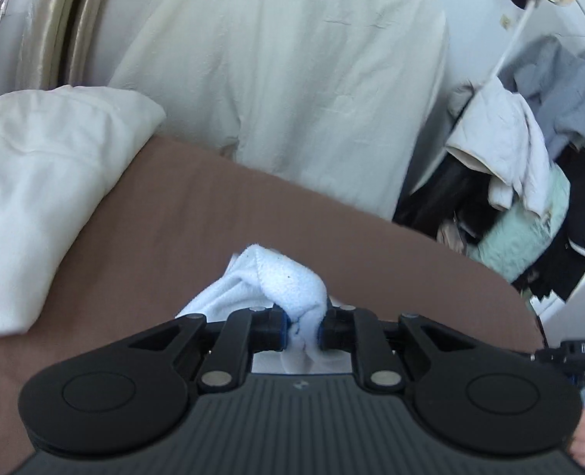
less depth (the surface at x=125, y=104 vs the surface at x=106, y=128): The surface at x=106, y=128.
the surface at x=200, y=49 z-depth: 0.509 m.
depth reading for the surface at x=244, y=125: 0.602 m.
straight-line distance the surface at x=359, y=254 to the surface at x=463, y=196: 0.656 m.
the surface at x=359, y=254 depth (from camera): 0.462 m.
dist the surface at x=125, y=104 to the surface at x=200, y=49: 0.234 m.
